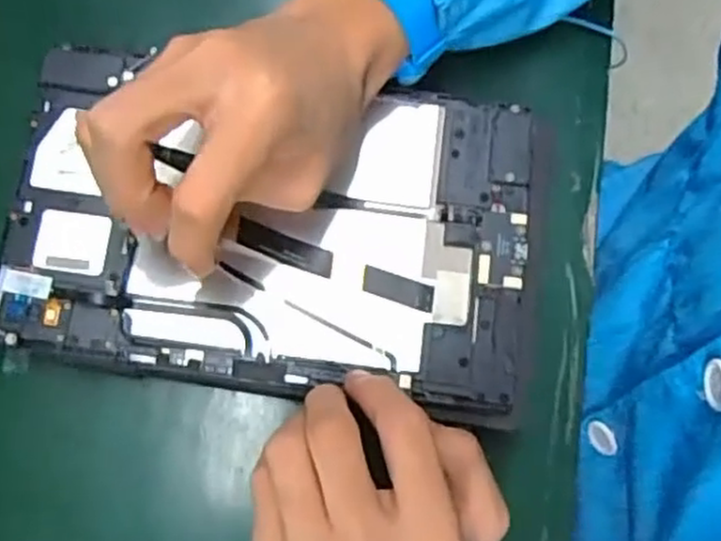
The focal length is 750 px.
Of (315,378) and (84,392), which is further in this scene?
(84,392)

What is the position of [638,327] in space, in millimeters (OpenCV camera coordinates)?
(136, 28, 370)

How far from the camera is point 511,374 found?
1.118 ft

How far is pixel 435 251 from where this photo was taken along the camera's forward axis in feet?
1.175

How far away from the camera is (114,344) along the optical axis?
33.2 cm

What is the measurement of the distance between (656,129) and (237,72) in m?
0.990

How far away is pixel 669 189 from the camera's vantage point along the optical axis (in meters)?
0.383

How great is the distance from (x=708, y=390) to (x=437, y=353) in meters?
0.111

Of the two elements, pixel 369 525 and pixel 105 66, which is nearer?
pixel 369 525

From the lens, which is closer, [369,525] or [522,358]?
[369,525]

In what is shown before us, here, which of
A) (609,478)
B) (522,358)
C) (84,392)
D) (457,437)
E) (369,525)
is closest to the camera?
(369,525)

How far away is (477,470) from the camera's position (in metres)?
0.309

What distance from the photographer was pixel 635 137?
3.663ft

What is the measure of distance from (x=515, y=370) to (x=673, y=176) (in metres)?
0.135

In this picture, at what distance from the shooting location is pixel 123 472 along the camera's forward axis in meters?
0.373

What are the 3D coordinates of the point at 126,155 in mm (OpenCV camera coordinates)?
(-81, -40, 256)

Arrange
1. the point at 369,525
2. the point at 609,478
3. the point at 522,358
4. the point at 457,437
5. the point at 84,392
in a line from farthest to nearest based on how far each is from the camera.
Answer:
the point at 609,478, the point at 84,392, the point at 522,358, the point at 457,437, the point at 369,525

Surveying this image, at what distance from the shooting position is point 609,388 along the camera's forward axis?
0.405 m

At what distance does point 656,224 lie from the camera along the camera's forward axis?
0.377 meters

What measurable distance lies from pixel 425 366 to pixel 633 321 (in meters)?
0.113

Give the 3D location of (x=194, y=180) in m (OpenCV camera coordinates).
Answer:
(-0.059, -0.032, 0.265)

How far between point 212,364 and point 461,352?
11.3 cm

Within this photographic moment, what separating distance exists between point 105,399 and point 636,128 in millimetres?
957
